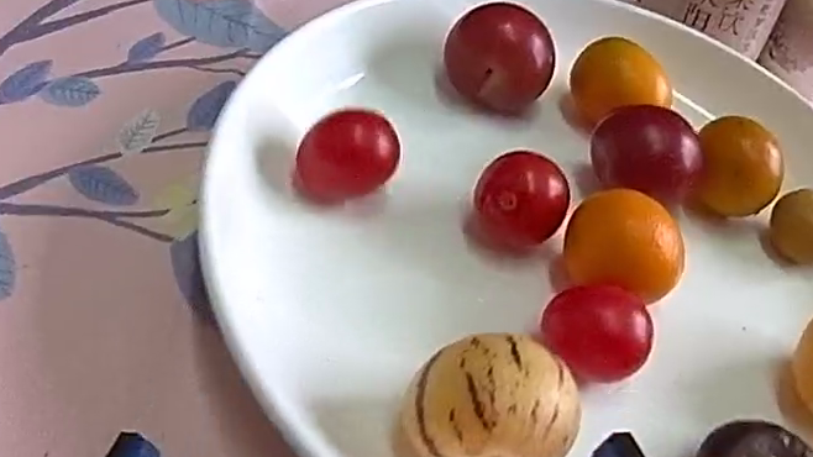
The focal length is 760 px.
> From the camera's view, would pushing the red tomato @ <344, 152> on its right side make it slide toward the striped melon?
no
> A hand sweeping in sideways from the left side of the frame would come level with which one first, the red tomato @ <344, 152> or the striped melon?
the red tomato
> Suppose the gripper picks items starting from the bottom of the frame and working up. Which of the red tomato @ <344, 152> or the striped melon does it pick first?
the striped melon
